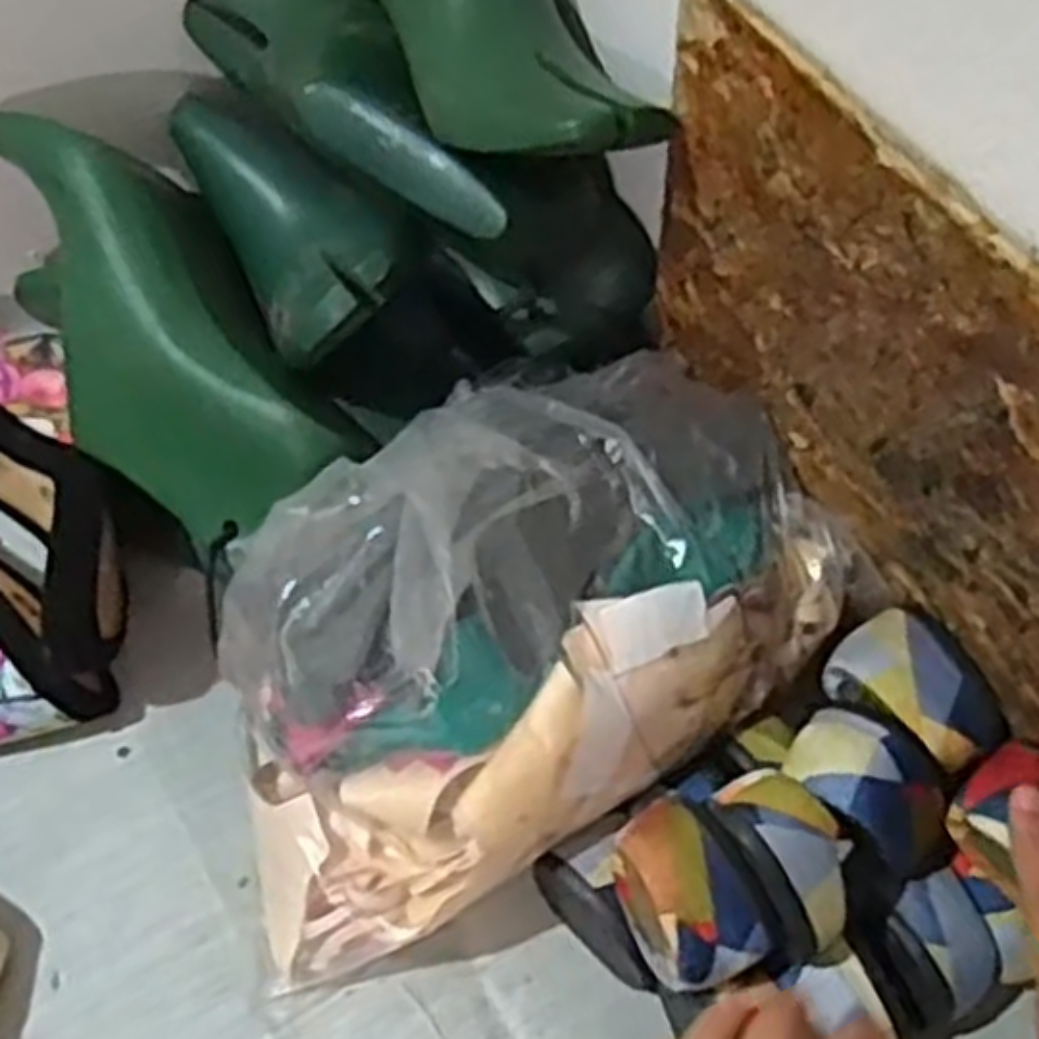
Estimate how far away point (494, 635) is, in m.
0.440
